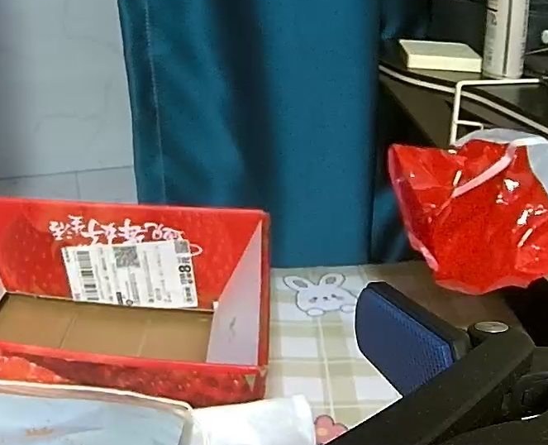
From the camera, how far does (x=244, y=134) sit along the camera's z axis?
702 millimetres

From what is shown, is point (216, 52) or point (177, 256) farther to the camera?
point (216, 52)

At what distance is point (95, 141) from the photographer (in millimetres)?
2249

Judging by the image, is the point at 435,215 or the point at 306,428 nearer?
the point at 306,428

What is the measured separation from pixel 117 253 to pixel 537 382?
21.68 inches

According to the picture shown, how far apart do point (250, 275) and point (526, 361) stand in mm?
458

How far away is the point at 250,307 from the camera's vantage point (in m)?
0.486

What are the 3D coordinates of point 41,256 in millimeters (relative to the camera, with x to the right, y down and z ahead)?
(-236, 39, 604)

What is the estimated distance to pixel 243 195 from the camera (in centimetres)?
74.1

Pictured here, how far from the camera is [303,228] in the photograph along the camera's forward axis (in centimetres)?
75.1

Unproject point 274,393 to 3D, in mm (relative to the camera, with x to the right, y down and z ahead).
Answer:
(4, 155, 549)

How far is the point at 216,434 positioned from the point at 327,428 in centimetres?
15.7

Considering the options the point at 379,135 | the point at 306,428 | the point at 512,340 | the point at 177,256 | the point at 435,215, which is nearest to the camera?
the point at 512,340

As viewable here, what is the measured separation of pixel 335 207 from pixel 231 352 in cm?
29.6

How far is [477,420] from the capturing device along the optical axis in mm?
78

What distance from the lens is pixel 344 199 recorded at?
724 mm

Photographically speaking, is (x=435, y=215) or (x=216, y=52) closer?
(x=435, y=215)

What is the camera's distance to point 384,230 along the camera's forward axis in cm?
86.4

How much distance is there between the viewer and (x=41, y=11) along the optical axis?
1.984 metres

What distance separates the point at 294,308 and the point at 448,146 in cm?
23.7

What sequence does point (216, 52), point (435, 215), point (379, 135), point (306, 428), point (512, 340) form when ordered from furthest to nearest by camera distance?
point (379, 135), point (216, 52), point (435, 215), point (306, 428), point (512, 340)

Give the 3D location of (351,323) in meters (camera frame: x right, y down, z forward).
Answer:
(0.084, 0.108, 0.651)

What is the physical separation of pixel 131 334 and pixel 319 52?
1.126 feet
